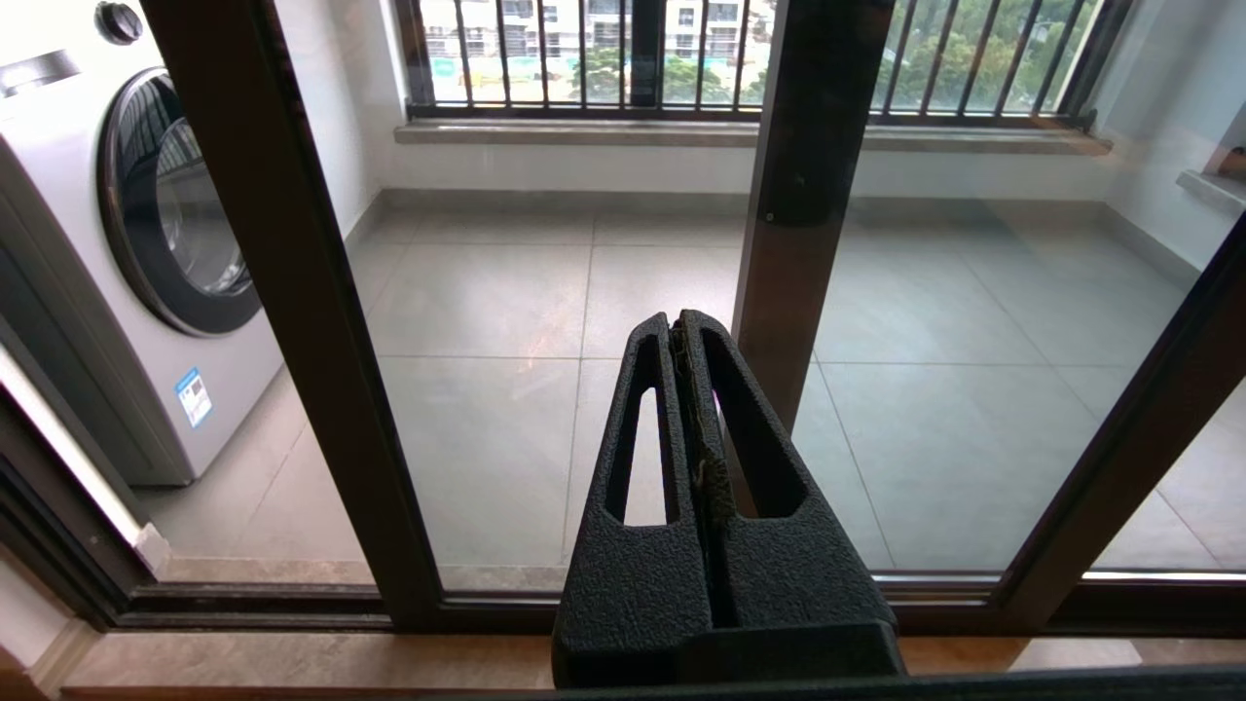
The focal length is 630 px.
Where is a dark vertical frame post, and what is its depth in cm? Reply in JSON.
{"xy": [828, 45], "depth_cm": 49.4}
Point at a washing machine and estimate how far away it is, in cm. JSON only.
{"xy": [119, 241], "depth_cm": 98.3}
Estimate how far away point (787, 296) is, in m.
0.649
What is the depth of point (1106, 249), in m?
0.602
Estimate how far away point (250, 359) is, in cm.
135.0
